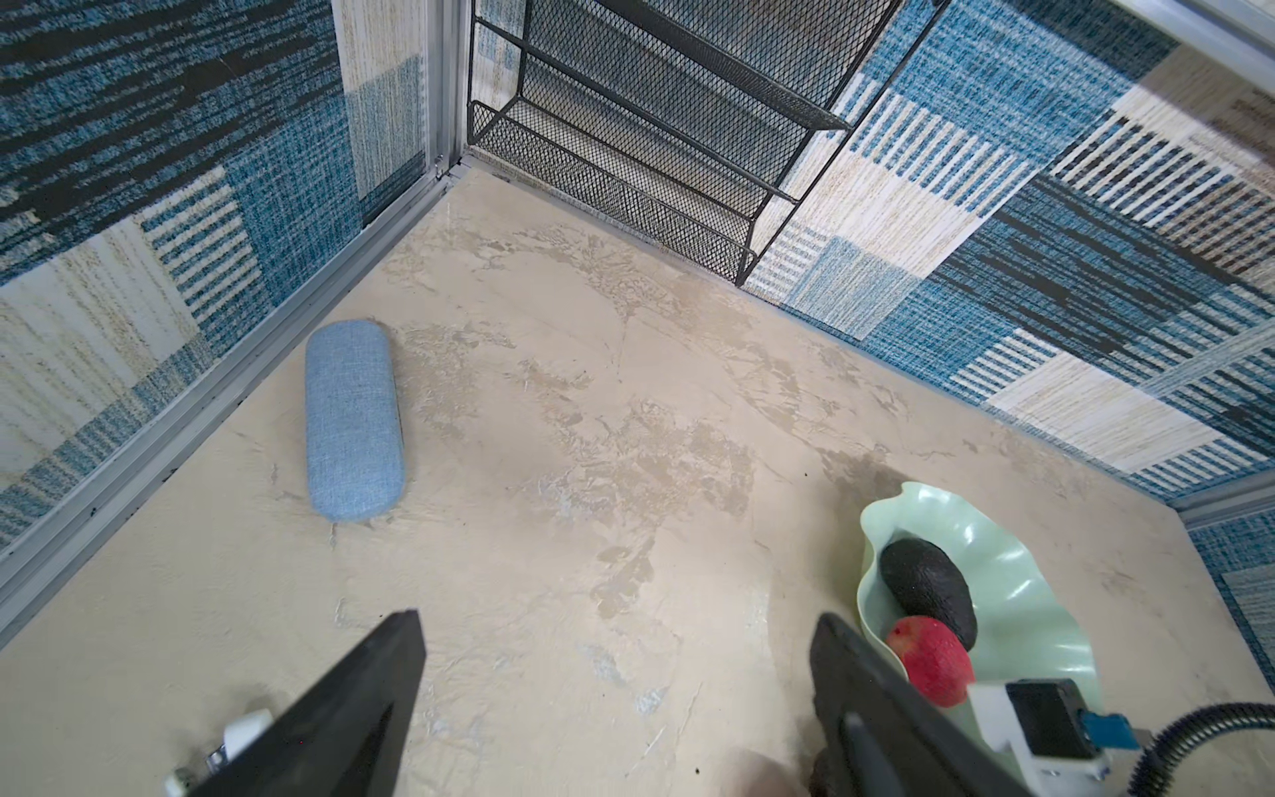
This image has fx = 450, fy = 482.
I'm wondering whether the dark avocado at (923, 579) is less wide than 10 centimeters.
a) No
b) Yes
b)
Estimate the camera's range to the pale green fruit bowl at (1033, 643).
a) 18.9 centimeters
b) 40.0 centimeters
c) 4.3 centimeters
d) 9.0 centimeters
b)
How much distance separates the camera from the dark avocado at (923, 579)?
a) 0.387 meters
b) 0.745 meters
a)
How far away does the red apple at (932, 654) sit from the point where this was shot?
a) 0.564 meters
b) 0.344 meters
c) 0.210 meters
b)
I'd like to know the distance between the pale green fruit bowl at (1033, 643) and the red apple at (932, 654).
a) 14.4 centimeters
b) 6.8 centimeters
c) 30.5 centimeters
a)
